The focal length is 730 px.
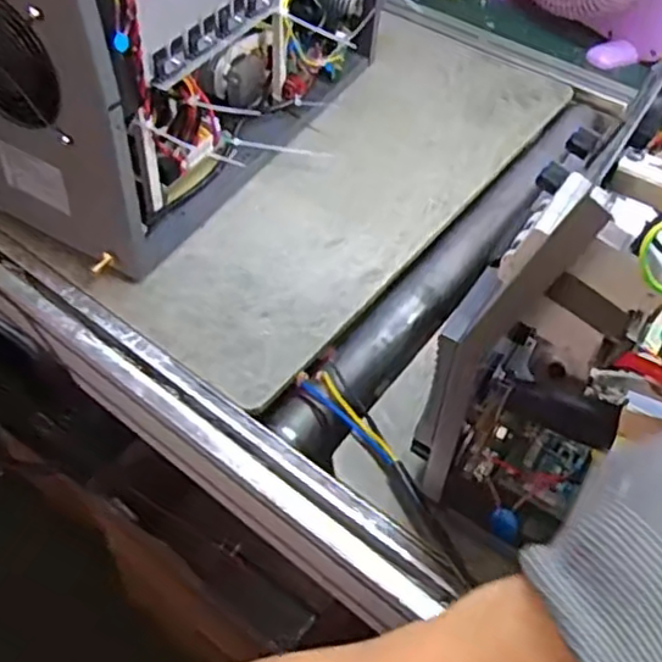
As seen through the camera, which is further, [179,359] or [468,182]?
[468,182]

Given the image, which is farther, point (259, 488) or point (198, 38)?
point (198, 38)

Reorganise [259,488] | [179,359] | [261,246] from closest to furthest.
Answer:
[259,488]
[179,359]
[261,246]

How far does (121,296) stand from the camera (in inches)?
24.72

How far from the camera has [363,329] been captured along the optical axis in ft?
2.119

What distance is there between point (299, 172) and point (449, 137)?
0.599 feet

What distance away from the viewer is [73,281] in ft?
2.087

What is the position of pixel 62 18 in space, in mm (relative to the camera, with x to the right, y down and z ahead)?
(-182, -211, 474)

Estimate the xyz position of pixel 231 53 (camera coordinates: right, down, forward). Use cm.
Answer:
(-10.4, -28.9, 73.1)

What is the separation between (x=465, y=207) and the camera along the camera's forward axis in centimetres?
72.8

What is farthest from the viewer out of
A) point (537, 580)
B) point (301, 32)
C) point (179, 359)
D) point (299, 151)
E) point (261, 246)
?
point (301, 32)

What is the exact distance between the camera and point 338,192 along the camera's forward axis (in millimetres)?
733

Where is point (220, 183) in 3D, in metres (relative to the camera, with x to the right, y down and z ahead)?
(-0.112, -0.149, 0.725)

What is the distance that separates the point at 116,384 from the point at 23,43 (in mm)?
268

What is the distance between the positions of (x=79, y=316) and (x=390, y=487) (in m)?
0.294

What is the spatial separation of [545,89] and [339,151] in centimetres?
29.6

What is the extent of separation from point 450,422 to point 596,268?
14.1cm

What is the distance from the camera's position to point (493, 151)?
0.780m

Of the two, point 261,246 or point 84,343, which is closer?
point 84,343

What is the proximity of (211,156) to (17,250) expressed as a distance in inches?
7.98

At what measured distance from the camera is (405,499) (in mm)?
531

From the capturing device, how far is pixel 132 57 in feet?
1.786

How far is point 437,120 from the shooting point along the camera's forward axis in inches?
32.38
